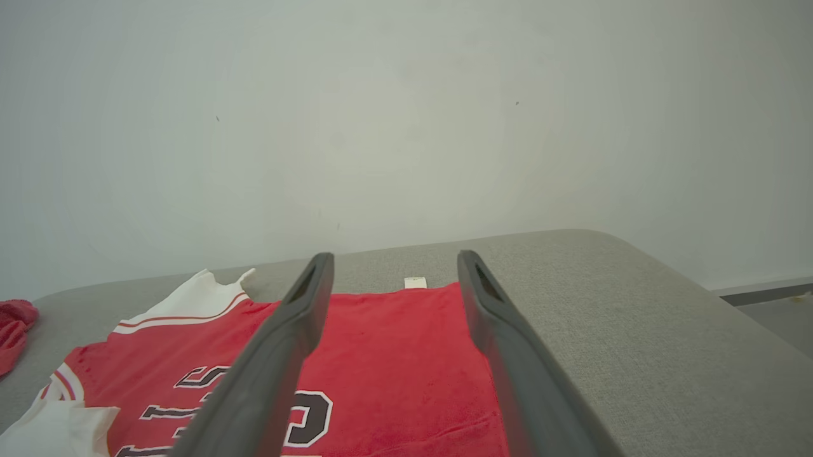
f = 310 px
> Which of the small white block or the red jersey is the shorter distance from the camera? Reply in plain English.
The red jersey is the nearer one.
